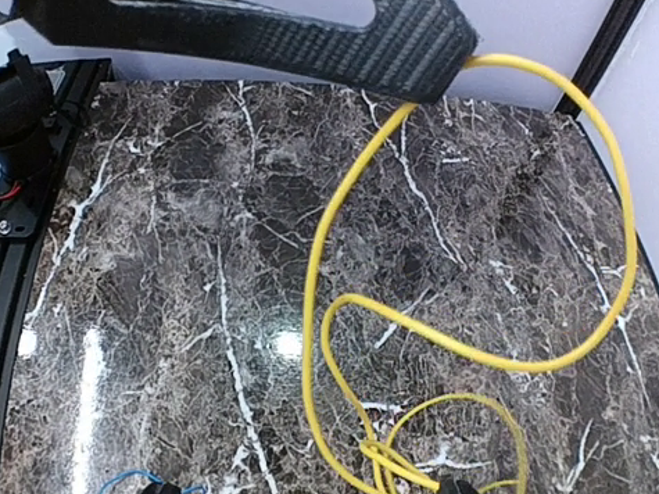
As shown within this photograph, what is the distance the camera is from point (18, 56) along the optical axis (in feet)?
1.117

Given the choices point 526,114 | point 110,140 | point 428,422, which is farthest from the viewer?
point 526,114

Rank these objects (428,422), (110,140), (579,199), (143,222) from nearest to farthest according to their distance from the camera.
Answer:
1. (428,422)
2. (143,222)
3. (110,140)
4. (579,199)

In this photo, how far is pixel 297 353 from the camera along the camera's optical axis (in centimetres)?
39.4

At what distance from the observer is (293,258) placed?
44.7 cm

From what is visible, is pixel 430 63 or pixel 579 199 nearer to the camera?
pixel 430 63

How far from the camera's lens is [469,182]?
545 mm

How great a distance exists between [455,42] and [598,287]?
516mm

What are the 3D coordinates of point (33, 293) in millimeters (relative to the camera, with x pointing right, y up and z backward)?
(-273, -41, -381)

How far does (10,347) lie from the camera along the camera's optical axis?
349mm

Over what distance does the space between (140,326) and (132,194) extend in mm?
150

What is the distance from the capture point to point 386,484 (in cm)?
34.1

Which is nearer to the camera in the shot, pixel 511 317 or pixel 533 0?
pixel 511 317

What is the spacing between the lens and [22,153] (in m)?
0.404

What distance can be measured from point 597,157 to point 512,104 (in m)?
0.164

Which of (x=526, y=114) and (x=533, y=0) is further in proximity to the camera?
(x=526, y=114)

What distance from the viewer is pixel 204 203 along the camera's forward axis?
1.535ft

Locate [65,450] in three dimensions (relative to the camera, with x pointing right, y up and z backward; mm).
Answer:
(-208, -160, -312)

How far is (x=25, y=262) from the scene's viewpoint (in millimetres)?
397

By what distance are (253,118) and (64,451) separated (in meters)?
0.413

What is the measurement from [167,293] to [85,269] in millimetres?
86

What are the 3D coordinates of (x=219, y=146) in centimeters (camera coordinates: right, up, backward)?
(-12.2, 11.3, -51.6)
